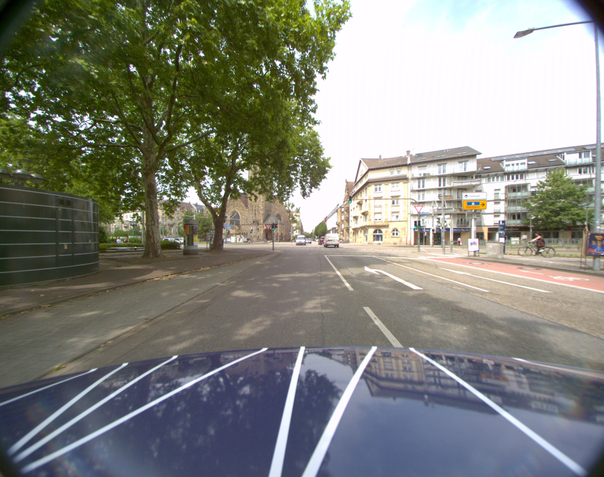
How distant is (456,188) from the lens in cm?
4579

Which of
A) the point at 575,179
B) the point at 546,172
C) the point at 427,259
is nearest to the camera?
the point at 427,259

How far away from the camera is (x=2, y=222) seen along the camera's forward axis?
5.53m

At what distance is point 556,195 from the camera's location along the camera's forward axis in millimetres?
35967

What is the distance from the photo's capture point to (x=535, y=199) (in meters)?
42.6

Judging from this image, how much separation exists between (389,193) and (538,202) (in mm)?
25492

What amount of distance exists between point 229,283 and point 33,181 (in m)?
8.52

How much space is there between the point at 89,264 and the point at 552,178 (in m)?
61.3

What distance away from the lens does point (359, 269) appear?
35.1 feet

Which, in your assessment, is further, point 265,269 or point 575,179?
point 575,179

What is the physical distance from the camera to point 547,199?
36.4 metres

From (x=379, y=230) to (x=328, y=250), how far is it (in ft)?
102

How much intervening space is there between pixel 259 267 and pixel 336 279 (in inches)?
220

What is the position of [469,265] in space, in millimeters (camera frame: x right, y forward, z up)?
(9529, 12154, -1392)

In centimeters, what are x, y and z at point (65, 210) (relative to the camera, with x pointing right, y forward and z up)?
(-745, 663, 94)

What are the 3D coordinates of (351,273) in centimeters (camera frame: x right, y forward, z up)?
(220, 953, -146)

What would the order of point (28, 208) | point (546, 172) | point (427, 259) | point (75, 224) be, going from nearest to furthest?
point (28, 208)
point (75, 224)
point (427, 259)
point (546, 172)

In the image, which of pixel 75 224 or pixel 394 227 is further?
pixel 394 227

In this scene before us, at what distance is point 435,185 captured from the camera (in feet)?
153

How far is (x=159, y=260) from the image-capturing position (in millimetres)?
13242

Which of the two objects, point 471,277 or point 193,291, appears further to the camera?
point 471,277

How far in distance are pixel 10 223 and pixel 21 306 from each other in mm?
2347

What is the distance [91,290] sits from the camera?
6598 millimetres
